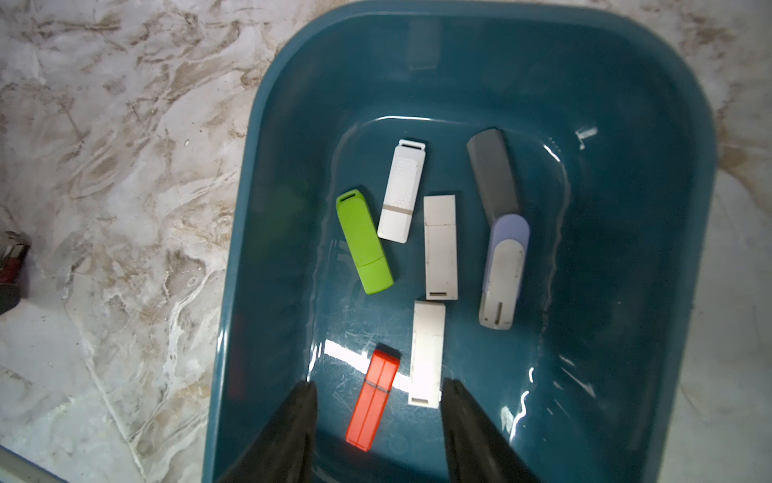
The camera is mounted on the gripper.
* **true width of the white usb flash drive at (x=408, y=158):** 18 millimetres
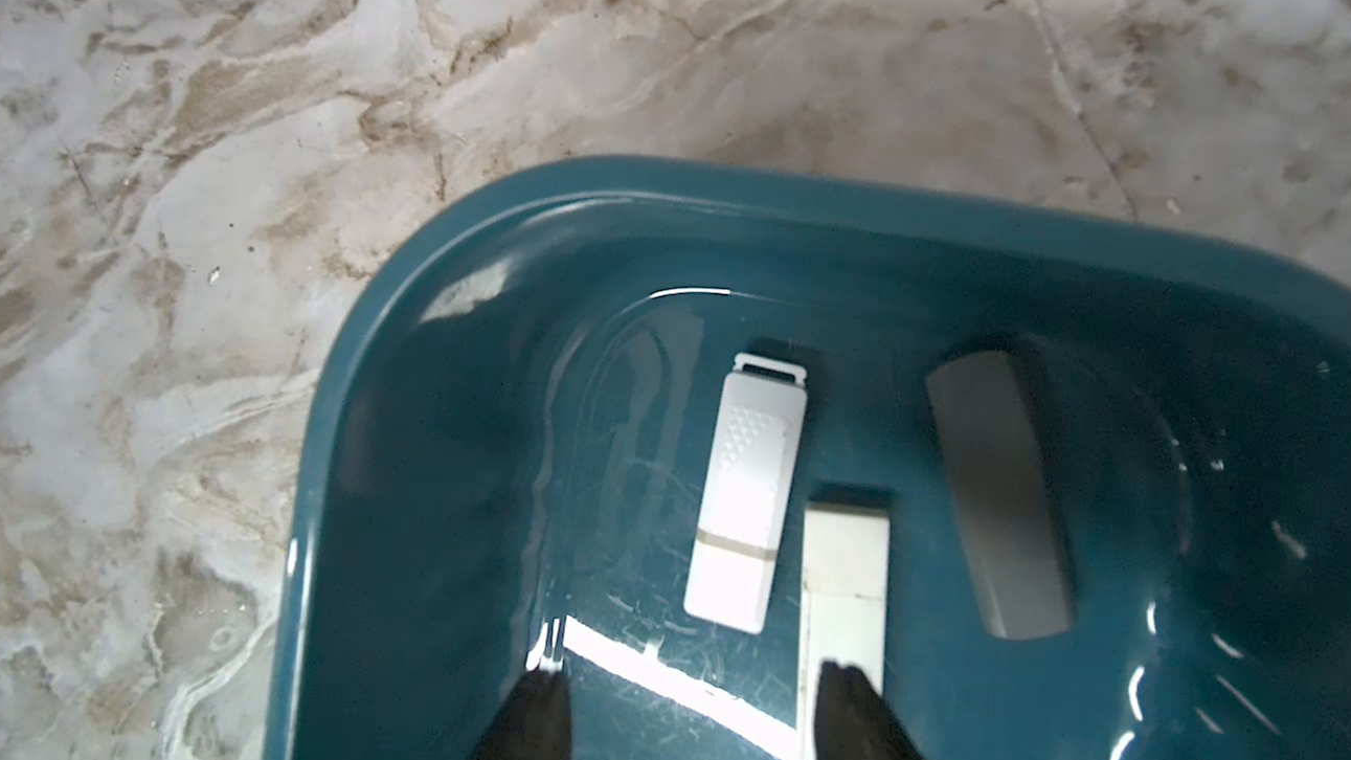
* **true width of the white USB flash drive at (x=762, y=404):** 18 millimetres
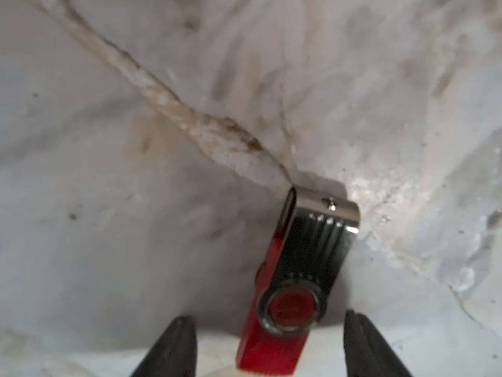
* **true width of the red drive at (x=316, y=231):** 19 millimetres
